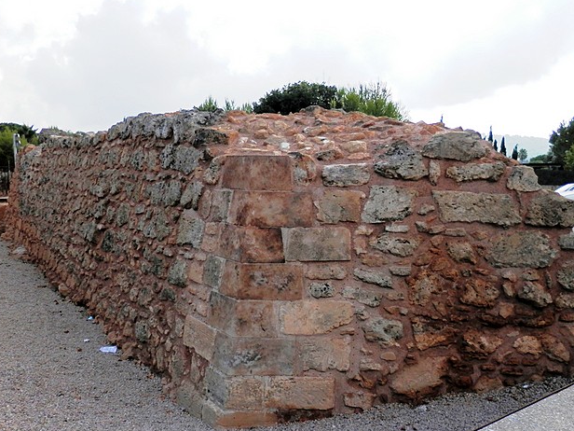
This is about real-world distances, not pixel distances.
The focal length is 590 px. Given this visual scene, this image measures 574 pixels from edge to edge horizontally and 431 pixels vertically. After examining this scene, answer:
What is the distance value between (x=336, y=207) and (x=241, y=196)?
623 millimetres

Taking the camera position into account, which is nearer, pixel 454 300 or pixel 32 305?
pixel 454 300

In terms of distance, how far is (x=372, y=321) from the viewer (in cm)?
388

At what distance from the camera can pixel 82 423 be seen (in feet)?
12.8

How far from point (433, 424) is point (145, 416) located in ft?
6.30

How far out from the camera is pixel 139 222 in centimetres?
552

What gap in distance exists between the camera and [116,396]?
443 centimetres

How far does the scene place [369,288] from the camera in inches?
153

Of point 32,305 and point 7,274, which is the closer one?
point 32,305

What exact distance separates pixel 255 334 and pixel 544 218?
2.16m

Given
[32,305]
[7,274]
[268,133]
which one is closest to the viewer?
[268,133]

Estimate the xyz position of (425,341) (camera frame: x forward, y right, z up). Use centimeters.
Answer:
(398, 94, -86)

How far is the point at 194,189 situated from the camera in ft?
14.6

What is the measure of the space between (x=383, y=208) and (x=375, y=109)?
12.1m

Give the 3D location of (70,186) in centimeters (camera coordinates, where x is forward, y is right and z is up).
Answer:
(811, -292, 39)

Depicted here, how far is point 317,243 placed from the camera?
3.84 m

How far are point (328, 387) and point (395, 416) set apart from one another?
48 cm

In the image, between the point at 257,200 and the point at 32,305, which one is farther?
the point at 32,305

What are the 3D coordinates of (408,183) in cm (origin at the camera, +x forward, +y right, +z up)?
(399, 82, 22)

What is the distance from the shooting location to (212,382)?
3.84 m

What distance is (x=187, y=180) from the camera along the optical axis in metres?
4.59

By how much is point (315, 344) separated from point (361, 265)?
0.60 meters

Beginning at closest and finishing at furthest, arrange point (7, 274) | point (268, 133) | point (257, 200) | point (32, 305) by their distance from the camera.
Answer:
point (257, 200), point (268, 133), point (32, 305), point (7, 274)
